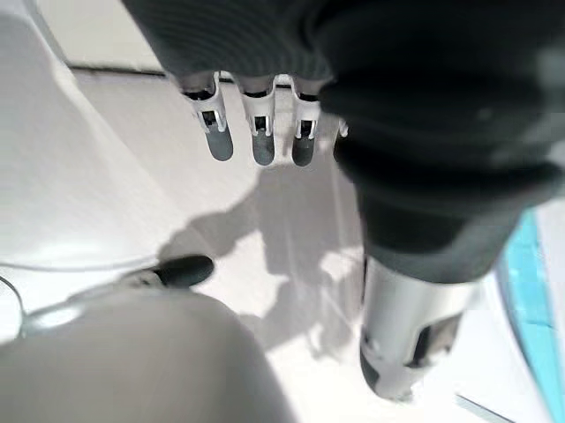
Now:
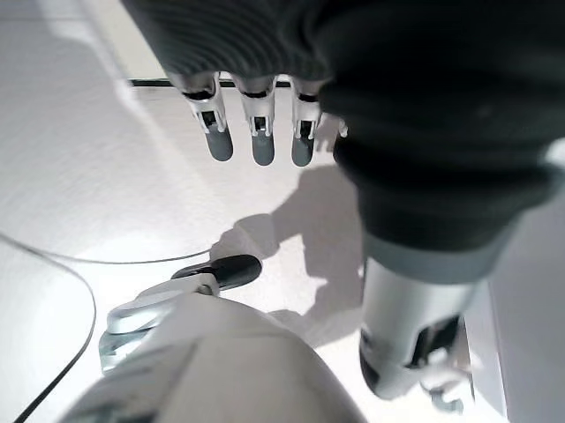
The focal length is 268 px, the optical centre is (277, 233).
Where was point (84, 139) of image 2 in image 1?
[12, 130]
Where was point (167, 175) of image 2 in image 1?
[109, 171]
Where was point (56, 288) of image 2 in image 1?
out of view
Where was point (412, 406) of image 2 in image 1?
[369, 401]
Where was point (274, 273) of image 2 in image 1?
[227, 273]
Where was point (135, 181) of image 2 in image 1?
[72, 177]
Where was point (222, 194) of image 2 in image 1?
[173, 192]
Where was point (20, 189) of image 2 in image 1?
out of view
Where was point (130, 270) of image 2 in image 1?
[65, 274]
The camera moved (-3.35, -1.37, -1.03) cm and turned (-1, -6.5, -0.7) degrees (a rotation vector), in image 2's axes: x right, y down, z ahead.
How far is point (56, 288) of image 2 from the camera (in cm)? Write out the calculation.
Match in image 1: out of view, so can't triangulate
Depth ≈ 57.0 cm
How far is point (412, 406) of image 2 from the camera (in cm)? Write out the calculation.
Match in image 1: (369, 401)
Lens distortion: small
With the camera's turn undone = (369, 401) rotated by (1, 6.5, 0.7) degrees = (401, 403)
Shift in x = 401 - 412 = -11 px
Pixels from centre = 401 - 277 = 124 px
Depth = (focal length × move right - pixels from centre × move ahead) / shift = (268 × (-3.35) - 124 × (-1.03)) / (-11) = (-897.8 - (-127.72)) / (-11) = -770.08 / (-11) = 70.0 cm
